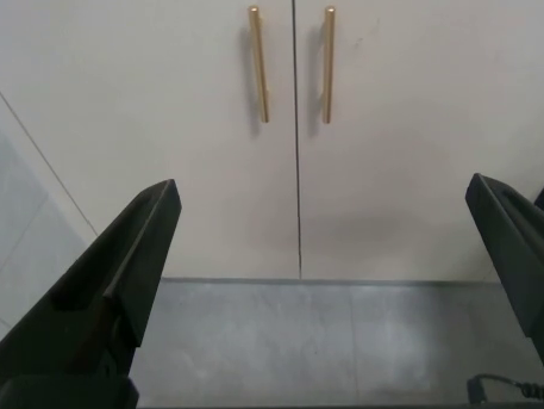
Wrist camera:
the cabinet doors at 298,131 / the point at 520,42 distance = 283 millimetres
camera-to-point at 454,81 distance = 466 millimetres
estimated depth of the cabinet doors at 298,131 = 535 millimetres
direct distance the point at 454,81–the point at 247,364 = 647 millimetres
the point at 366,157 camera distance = 568 millimetres
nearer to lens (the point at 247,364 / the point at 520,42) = the point at 520,42
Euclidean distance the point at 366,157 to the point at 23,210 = 513 millimetres
